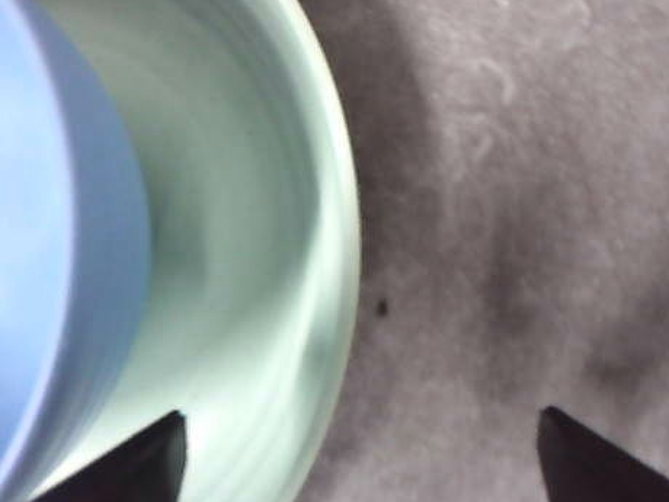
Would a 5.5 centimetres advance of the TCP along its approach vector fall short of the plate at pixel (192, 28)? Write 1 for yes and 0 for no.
1

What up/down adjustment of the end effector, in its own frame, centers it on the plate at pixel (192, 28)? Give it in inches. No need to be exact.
up by 3 inches

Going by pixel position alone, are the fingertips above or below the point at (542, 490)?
above

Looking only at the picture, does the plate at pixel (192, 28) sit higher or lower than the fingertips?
higher

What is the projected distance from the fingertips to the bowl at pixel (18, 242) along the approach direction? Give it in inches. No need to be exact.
2 inches

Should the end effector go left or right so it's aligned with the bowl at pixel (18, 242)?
left

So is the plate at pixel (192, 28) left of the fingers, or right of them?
left

